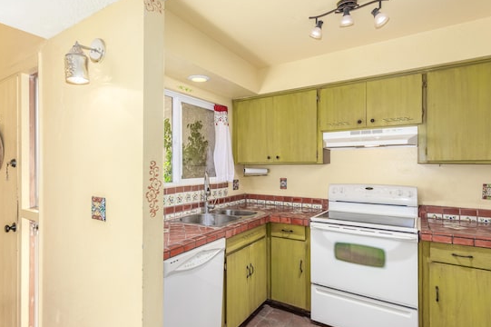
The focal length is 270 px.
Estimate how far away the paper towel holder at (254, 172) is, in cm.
306.8
